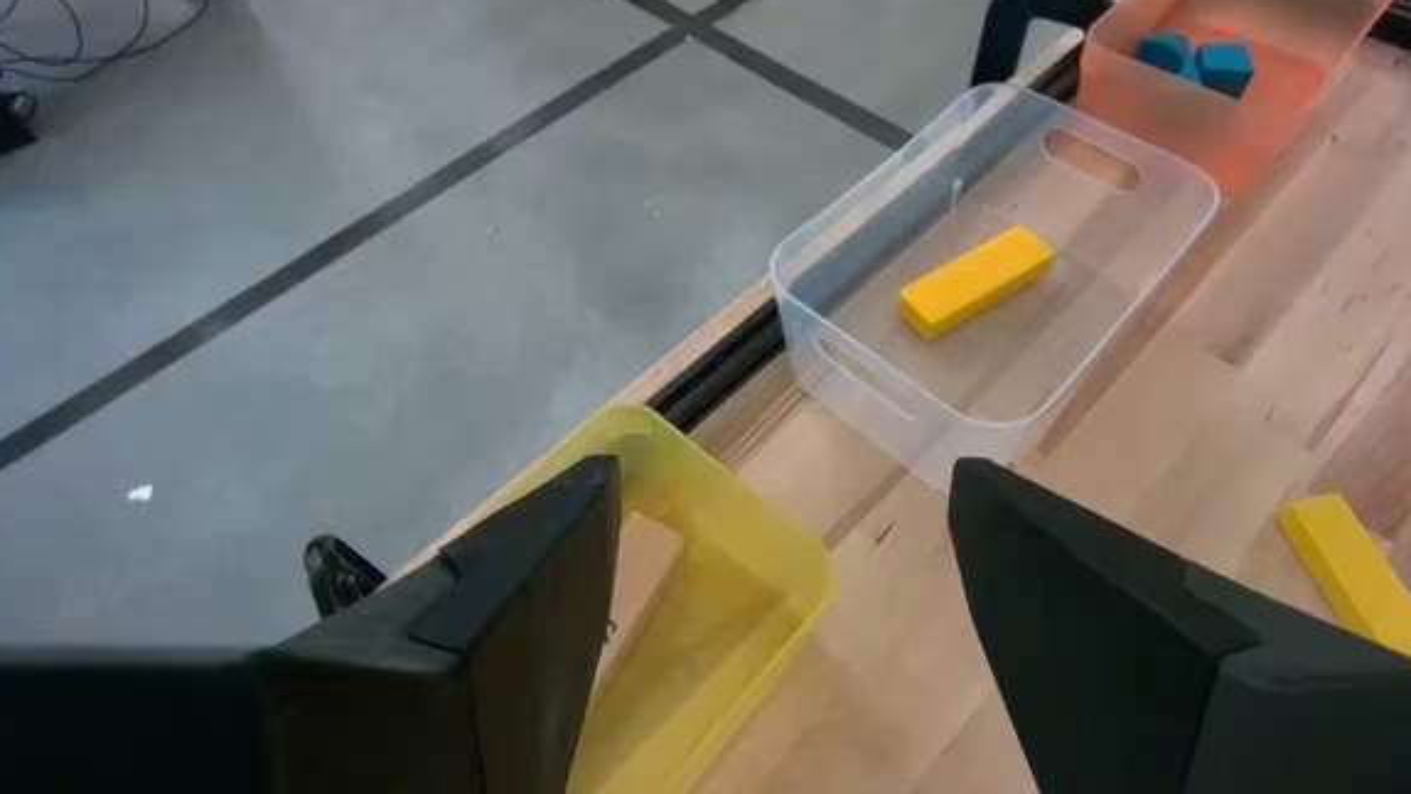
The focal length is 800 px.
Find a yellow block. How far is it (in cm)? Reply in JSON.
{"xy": [1370, 598], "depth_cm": 32.7}
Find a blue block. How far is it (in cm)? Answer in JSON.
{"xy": [1222, 57], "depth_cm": 50.4}
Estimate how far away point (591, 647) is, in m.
0.090
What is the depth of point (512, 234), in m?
1.741
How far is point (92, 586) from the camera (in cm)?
132.4
